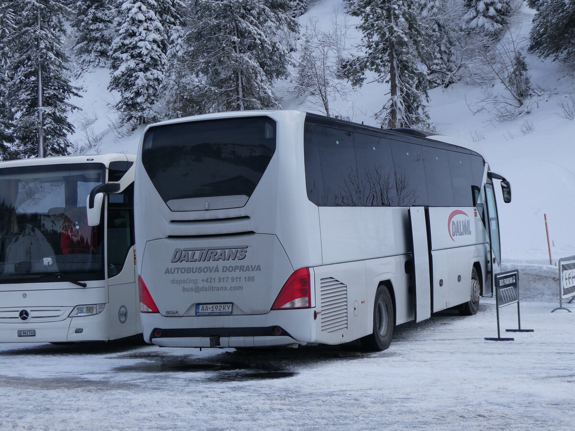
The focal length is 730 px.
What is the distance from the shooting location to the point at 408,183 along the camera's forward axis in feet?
39.9

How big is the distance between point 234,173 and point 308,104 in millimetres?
42140

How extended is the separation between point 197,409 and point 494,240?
1140 cm

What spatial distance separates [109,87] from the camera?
172ft

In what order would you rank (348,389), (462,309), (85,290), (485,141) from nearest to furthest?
(348,389), (85,290), (462,309), (485,141)

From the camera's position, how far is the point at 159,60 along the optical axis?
51188 millimetres

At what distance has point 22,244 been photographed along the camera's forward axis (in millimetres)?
11695

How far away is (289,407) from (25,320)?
20.1ft

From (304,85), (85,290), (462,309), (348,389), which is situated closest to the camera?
(348,389)

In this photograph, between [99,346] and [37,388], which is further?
[99,346]

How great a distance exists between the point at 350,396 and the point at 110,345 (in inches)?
275

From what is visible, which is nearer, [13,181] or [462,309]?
[13,181]

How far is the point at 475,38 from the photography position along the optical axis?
45250 mm

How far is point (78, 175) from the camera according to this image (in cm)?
1168

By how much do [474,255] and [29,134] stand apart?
125 feet

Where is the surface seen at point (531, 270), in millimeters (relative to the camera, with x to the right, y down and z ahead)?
(5897, 1328, 17562)

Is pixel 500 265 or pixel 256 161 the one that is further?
pixel 500 265

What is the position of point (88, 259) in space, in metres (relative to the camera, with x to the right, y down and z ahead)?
(-3.13, 0.70, 11.44)

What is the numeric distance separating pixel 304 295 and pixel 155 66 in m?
45.5

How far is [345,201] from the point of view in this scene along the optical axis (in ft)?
32.6

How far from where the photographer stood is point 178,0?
5422 centimetres

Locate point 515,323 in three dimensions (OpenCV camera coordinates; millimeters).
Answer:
(4189, 1974, 13312)

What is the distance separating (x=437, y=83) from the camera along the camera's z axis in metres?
47.1
